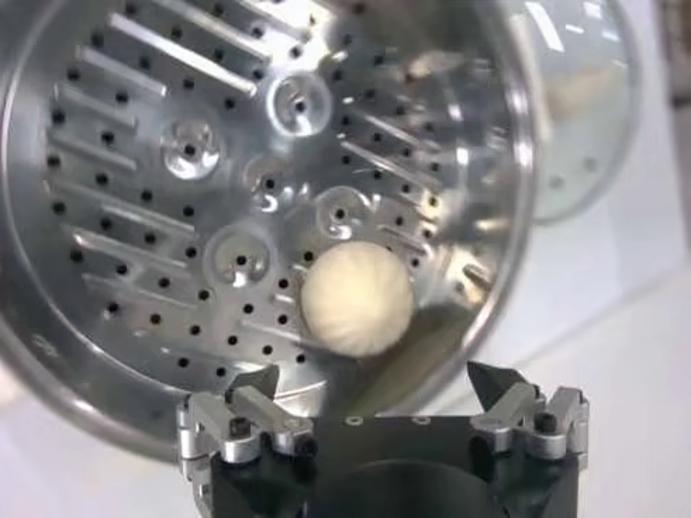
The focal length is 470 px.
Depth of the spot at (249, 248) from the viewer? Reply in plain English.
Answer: The camera sees the spot at (249, 248) at a depth of 296 mm.
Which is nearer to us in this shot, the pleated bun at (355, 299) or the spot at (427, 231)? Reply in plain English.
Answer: Of the two, the pleated bun at (355, 299) and the spot at (427, 231), the one nearest the camera is the pleated bun at (355, 299).
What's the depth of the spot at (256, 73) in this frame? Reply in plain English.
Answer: The distance from the camera to the spot at (256, 73) is 281 mm.
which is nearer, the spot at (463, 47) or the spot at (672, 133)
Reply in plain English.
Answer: In the comparison between the spot at (463, 47) and the spot at (672, 133), the closer to the camera is the spot at (463, 47).
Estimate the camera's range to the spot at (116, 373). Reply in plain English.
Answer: From the viewpoint of this photo, the spot at (116, 373) is 274 mm away.
